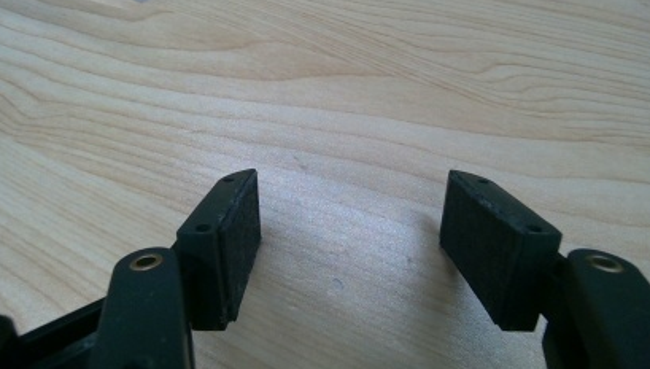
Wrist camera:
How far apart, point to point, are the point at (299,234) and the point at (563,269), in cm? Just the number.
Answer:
6.7
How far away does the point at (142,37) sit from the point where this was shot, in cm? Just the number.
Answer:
14.9
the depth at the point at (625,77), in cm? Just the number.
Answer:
14.2
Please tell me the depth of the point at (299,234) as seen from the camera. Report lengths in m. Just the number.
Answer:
0.106
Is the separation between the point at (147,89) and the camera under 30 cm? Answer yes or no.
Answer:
yes
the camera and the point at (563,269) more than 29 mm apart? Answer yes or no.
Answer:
yes
